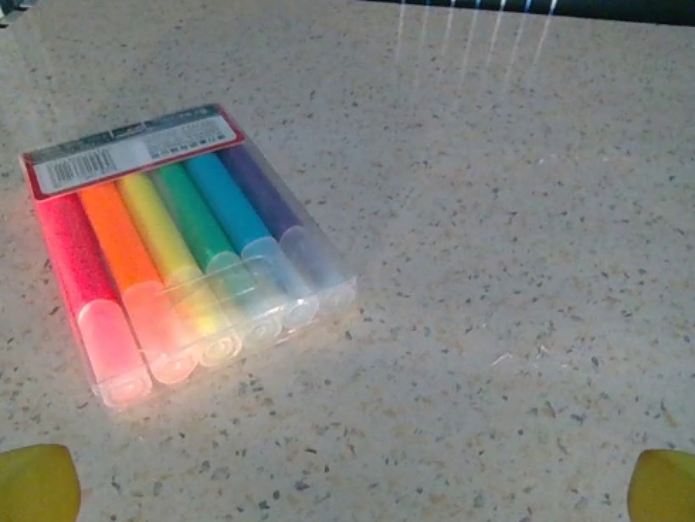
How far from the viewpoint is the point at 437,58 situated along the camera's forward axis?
0.350 meters

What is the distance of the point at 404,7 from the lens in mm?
402

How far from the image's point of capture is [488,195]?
26.0 cm

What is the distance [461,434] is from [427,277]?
68 millimetres

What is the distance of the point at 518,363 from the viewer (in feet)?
0.646

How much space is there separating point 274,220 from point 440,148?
0.349ft

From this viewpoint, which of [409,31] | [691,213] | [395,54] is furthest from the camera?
[409,31]

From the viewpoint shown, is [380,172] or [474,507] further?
[380,172]

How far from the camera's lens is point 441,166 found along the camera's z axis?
274 mm

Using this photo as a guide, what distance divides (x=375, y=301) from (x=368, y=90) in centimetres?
15.7

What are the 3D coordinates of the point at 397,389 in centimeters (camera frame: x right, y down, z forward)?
(1.7, 4.4, 18.8)

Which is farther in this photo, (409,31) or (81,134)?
(409,31)

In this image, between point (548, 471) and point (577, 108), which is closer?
point (548, 471)

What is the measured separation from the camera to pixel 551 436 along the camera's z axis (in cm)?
17.8

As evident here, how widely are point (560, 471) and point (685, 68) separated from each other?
30.1 centimetres

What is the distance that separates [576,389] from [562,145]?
14.8cm

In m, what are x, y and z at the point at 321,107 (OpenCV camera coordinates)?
(-0.015, -0.085, 0.307)

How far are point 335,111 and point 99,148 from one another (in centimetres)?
12.3

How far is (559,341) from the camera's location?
0.669ft

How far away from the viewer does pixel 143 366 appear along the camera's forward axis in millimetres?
176

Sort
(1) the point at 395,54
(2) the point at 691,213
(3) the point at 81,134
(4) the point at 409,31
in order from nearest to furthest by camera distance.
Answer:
(2) the point at 691,213 → (3) the point at 81,134 → (1) the point at 395,54 → (4) the point at 409,31

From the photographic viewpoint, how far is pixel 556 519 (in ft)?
0.524

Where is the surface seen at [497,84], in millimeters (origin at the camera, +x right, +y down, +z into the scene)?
(89, -105, 331)
